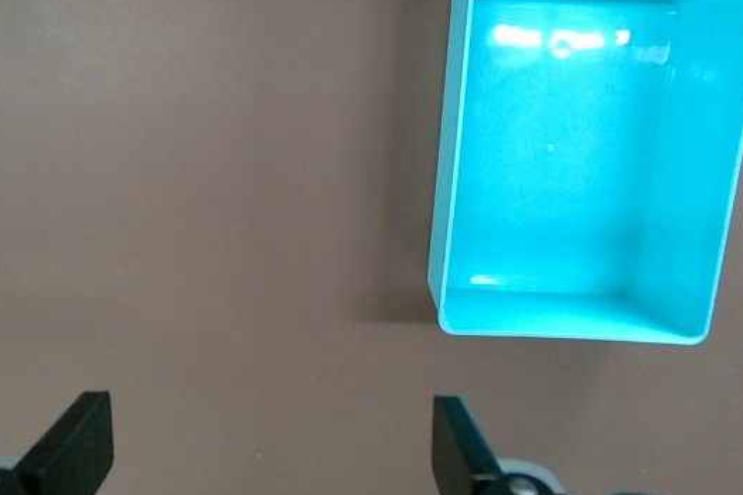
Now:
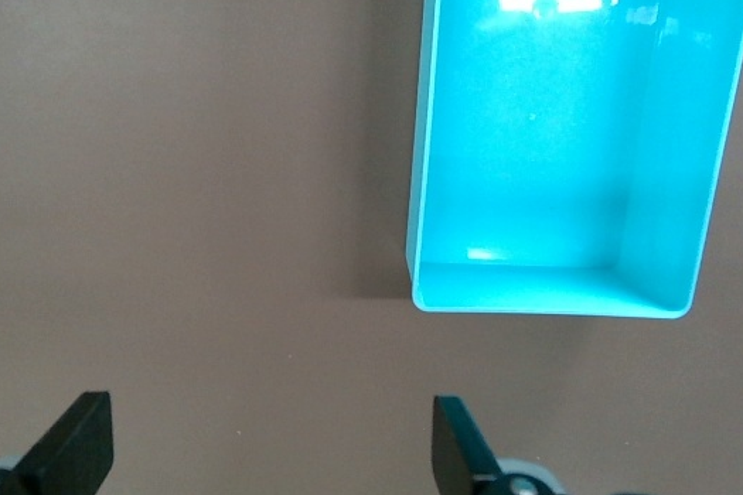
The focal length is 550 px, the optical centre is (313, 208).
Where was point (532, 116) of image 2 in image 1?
[551, 148]
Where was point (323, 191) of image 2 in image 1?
[348, 217]
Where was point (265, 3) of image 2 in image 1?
[297, 37]
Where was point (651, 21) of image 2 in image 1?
[663, 60]
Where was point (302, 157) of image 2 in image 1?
[329, 184]
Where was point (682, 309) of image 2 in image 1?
[699, 335]
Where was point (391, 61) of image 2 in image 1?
[416, 93]
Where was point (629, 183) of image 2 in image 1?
[643, 213]
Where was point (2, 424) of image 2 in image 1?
[22, 445]
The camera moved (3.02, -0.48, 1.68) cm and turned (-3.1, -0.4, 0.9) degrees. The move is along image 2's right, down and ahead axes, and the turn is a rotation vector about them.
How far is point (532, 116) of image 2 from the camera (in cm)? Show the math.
Match in image 1: (551, 148)
Lens distortion: small
With the camera's turn undone = (551, 148) rotated by (3.1, 0.4, -0.9) degrees = (556, 114)
Disparity in x = 556 - 532 = 24 px
Pixels from centre = 556 - 313 = 243 px
Depth = (focal length * move right - pixels from centre * move ahead) / disparity = (550 * 3.02 - 243 * 1.68) / 24 = (1661 - 408.24) / 24 = 1252.76 / 24 = 52.2 cm
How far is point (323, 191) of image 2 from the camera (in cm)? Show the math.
Match in image 1: (348, 217)
Lens distortion: small
With the camera's turn undone = (348, 217) rotated by (3.1, 0.4, -0.9) degrees = (352, 187)
Disparity in x = 352 - 323 = 29 px
Pixels from centre = 352 - 313 = 39 px
Depth = (focal length * move right - pixels from centre * move ahead) / disparity = (550 * 3.02 - 39 * 1.68) / 29 = (1661 - 65.52) / 29 = 1595.48 / 29 = 55.0 cm
